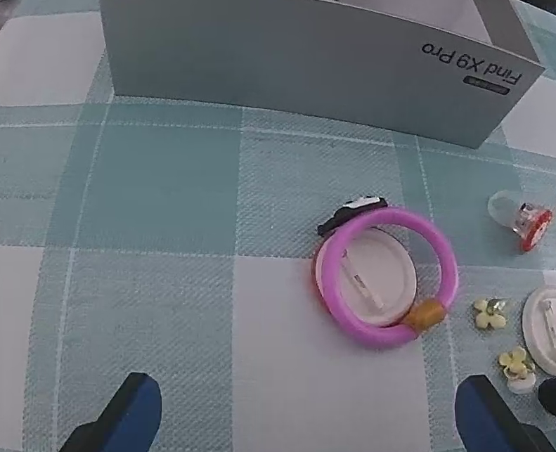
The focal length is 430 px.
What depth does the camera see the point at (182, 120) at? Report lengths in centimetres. 18.2
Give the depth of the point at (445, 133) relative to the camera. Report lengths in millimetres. 195
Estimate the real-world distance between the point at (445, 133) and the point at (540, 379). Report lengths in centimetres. 12.2
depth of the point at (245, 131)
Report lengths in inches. 7.2
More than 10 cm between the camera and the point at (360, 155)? Yes.
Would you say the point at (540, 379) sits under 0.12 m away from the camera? No.
